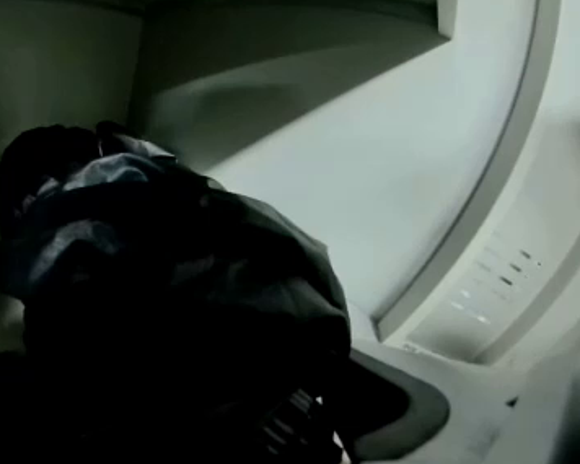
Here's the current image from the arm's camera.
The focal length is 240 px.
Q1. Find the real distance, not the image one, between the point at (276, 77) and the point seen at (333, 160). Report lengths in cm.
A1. 8.3 centimeters.

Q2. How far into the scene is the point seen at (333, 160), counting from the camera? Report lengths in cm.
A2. 18.8 centimeters.

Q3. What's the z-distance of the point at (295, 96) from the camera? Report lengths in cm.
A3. 18.4 centimeters.

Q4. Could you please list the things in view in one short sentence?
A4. There is a crumpled, fabric-like bundle, a smooth rounded piece beside it, pale walls, and a curved strip with small marks on it.

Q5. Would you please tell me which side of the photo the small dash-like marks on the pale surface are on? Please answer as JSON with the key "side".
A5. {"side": "right"}

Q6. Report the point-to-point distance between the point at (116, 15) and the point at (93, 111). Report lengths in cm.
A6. 13.1 centimeters.

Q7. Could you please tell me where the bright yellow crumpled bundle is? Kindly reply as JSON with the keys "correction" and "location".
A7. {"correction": "The crumpled bundle is black or very dark, not bright yellow.", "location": "left and lower part of the photo"}

